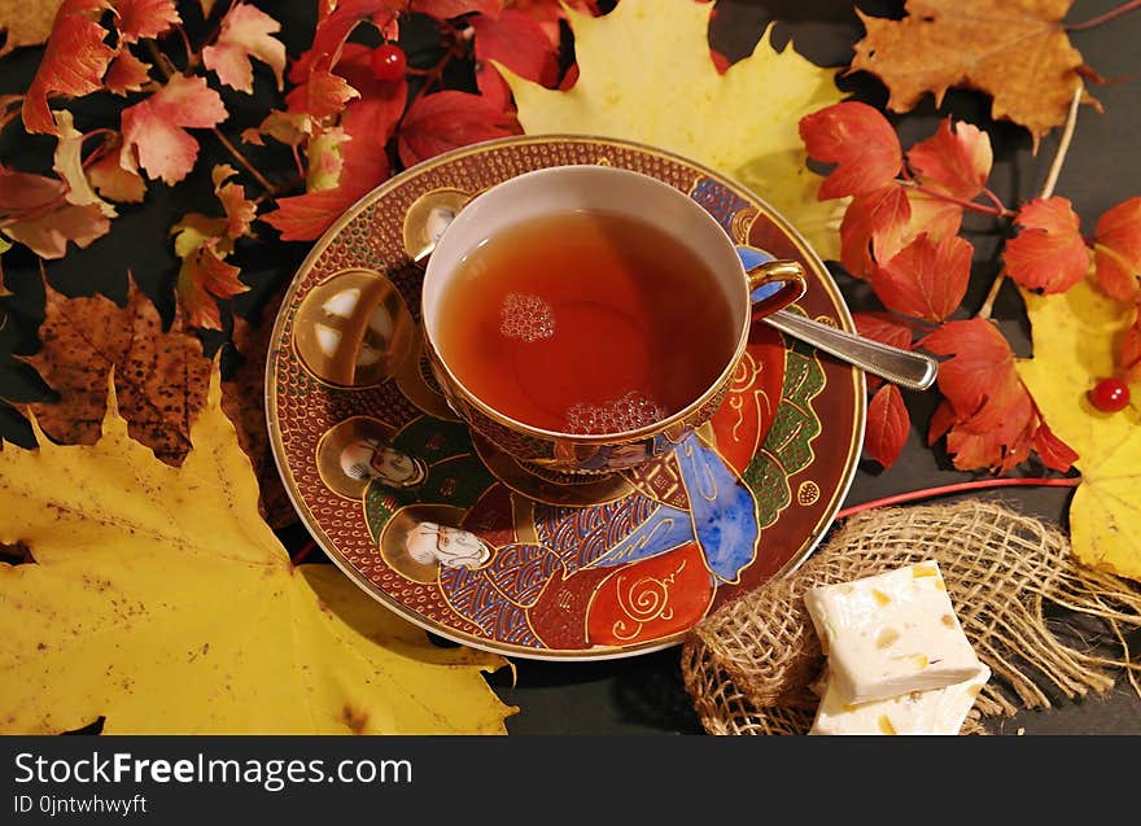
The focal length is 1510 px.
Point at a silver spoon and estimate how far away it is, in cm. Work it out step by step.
Pixel: (833, 342)
Opposite edges: (428, 241), (938, 374)
Span in pixels = sqrt((938 - 428)**2 + (374 - 241)**2) = 527 px
Real span ~ 13.5 cm
Depth = focal length * real span / span in pixels = 1510 * 13.5 / 527 = 38.7 cm
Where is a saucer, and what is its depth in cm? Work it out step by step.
Pixel: (525, 515)
Opposite edges: (266, 375), (836, 505)
Span in pixels = sqrt((836 - 266)**2 + (505 - 375)**2) = 585 px
Real span ~ 14.5 cm
Depth = focal length * real span / span in pixels = 1510 * 14.5 / 585 = 37.4 cm
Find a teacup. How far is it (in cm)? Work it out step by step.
Pixel: (626, 243)
Opposite edges: (424, 326), (803, 292)
Span in pixels = sqrt((803 - 424)**2 + (326 - 292)**2) = 381 px
Real span ~ 9.6 cm
Depth = focal length * real span / span in pixels = 1510 * 9.6 / 381 = 38.0 cm
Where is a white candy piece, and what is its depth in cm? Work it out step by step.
Pixel: (901, 711)
Opposite edges: (812, 724), (974, 702)
Span in pixels = sqrt((974 - 812)**2 + (724 - 702)**2) = 163 px
Real span ~ 3.8 cm
Depth = focal length * real span / span in pixels = 1510 * 3.8 / 163 = 35.2 cm
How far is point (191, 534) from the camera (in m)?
0.376
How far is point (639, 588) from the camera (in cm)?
36.4
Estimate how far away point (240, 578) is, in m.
0.376
